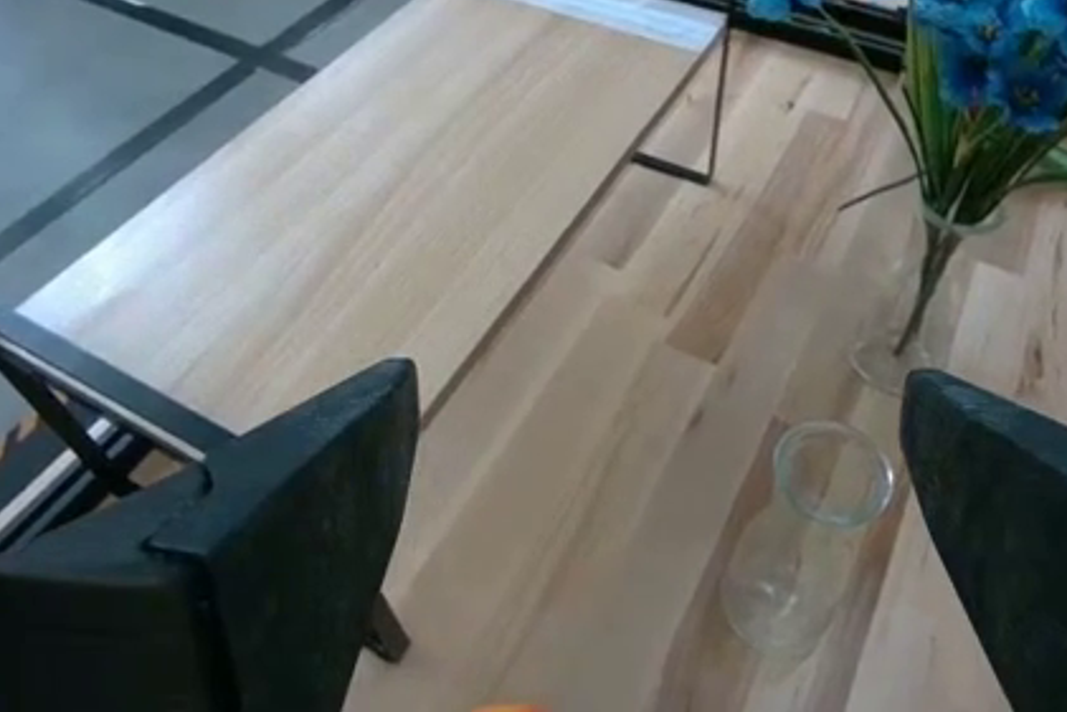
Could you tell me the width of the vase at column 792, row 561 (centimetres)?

The vase at column 792, row 561: about 5.7 cm.

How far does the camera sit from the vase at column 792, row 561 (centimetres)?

Approximately 44.6 cm.

